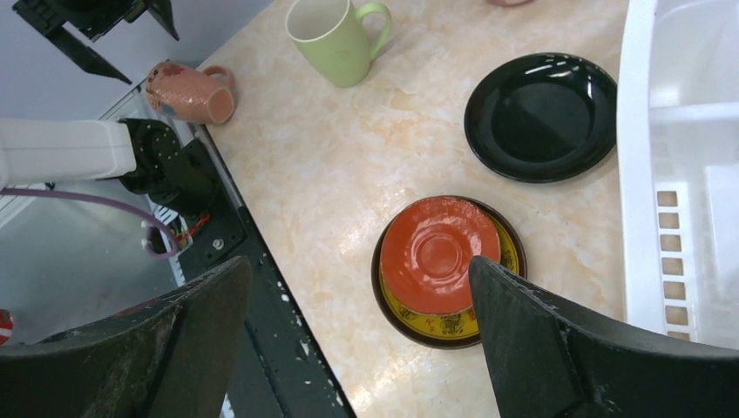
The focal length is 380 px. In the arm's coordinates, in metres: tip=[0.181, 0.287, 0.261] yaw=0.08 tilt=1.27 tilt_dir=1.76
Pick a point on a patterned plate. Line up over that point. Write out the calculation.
Patterned plate: pixel (450, 331)
Spot straight below the gripper: (445, 322)
Offset right in the picture ~ 0.003 m
Offset up in the picture ~ -0.008 m
Picture right, in the arm's axes = (cos(yaw), sin(yaw)) = (cos(0.08), sin(0.08)) = (0.997, 0.080)
Picture up, in the arm's axes = (-sin(yaw), cos(yaw)) = (-0.080, 0.997)
Move = offset right * picture right + offset up * picture up = 0.003 * (0.997, 0.080) + (-0.008) * (-0.080, 0.997) = (0.004, -0.008) m
Target = tip + move = (0.181, 0.287) + (0.004, -0.008) = (0.185, 0.279) m
Length of the move = sqrt(0.004**2 + (-0.008)**2) = 0.009 m
Lined up before moving (within 0.02 m)? 0.009 < 0.02, so yes
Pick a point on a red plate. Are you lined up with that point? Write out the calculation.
Red plate: pixel (442, 231)
Spot straight below the gripper: (445, 322)
Offset right in the picture ~ 0.005 m
Offset up in the picture ~ 0.087 m
Picture right, in the arm's axes = (cos(yaw), sin(yaw)) = (cos(0.08), sin(0.08)) = (0.997, 0.080)
Picture up, in the arm's axes = (-sin(yaw), cos(yaw)) = (-0.080, 0.997)
Move = offset right * picture right + offset up * picture up = 0.005 * (0.997, 0.080) + 0.087 * (-0.080, 0.997) = (-0.002, 0.087) m
Target = tip + move = (0.181, 0.287) + (-0.002, 0.087) = (0.179, 0.374) m
Length of the move = sqrt((-0.002)**2 + 0.087**2) = 0.087 m
Lined up (within 0.02 m)? 0.087 >= 0.02, so no
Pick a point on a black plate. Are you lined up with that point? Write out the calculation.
Black plate: pixel (539, 115)
Spot straight below the gripper: (445, 322)
Offset right in the picture ~ 0.116 m
Offset up in the picture ~ 0.204 m
Picture right, in the arm's axes = (cos(yaw), sin(yaw)) = (cos(0.08), sin(0.08)) = (0.997, 0.080)
Picture up, in the arm's axes = (-sin(yaw), cos(yaw)) = (-0.080, 0.997)
Move = offset right * picture right + offset up * picture up = 0.116 * (0.997, 0.080) + 0.204 * (-0.080, 0.997) = (0.099, 0.213) m
Target = tip + move = (0.181, 0.287) + (0.099, 0.213) = (0.280, 0.500) m
Length of the move = sqrt(0.099**2 + 0.213**2) = 0.235 m
Lined up (within 0.02 m)? 0.235 >= 0.02, so no
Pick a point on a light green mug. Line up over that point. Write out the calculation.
Light green mug: pixel (329, 57)
Spot straight below the gripper: (445, 322)
Offset right in the picture ~ -0.101 m
Offset up in the picture ~ 0.293 m
Picture right, in the arm's axes = (cos(yaw), sin(yaw)) = (cos(0.08), sin(0.08)) = (0.997, 0.080)
Picture up, in the arm's axes = (-sin(yaw), cos(yaw)) = (-0.080, 0.997)
Move = offset right * picture right + offset up * picture up = -0.101 * (0.997, 0.080) + 0.293 * (-0.080, 0.997) = (-0.124, 0.284) m
Target = tip + move = (0.181, 0.287) + (-0.124, 0.284) = (0.057, 0.571) m
Length of the move = sqrt((-0.124)**2 + 0.284**2) = 0.310 m
Lined up before moving (within 0.02 m)? 0.310 >= 0.02, so no
